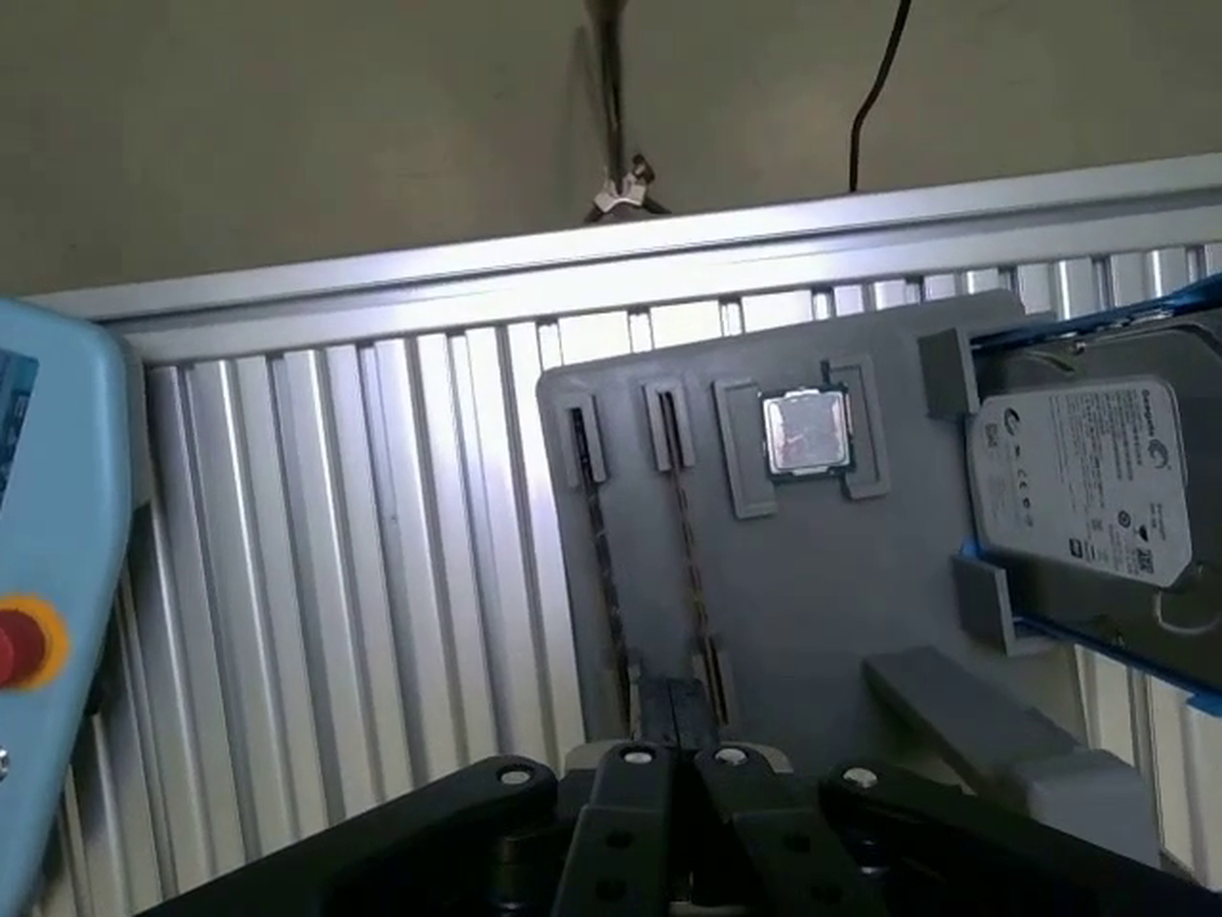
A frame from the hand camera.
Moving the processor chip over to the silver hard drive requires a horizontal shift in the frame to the right.
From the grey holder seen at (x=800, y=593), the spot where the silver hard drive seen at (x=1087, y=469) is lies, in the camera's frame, 6.8 cm to the right, 5.3 cm up and 8.6 cm back.
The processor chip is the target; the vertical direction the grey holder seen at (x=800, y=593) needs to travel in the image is up.
